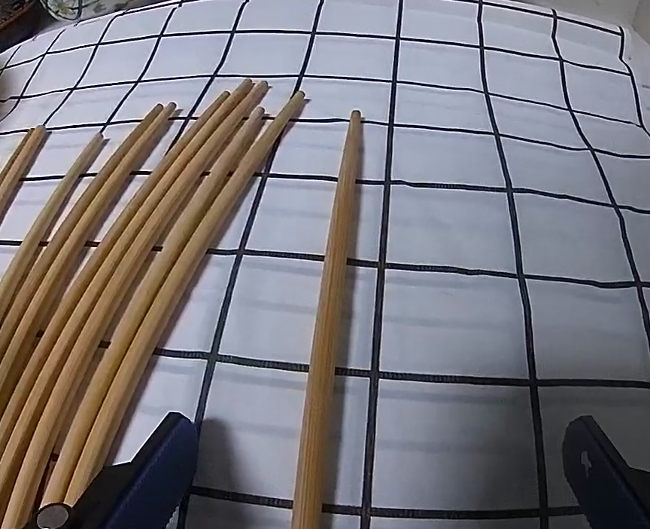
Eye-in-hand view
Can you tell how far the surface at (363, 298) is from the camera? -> 5.7 in
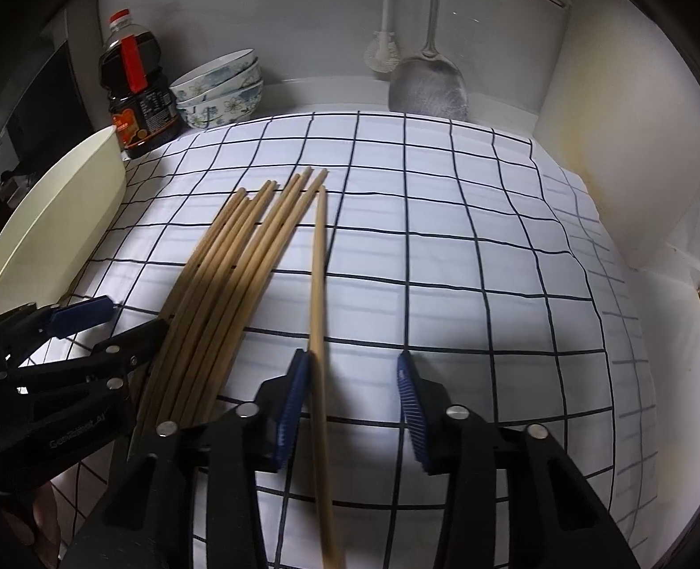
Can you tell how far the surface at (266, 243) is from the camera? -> 6.6 in
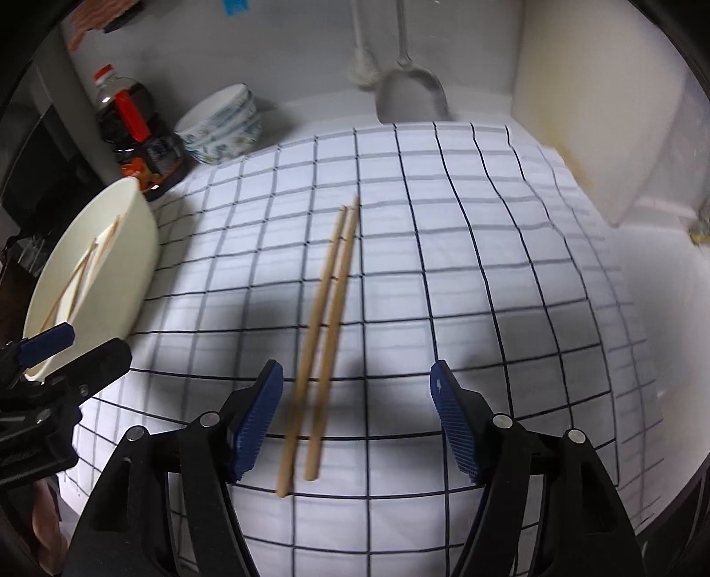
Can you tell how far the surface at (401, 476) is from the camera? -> 5.5 in
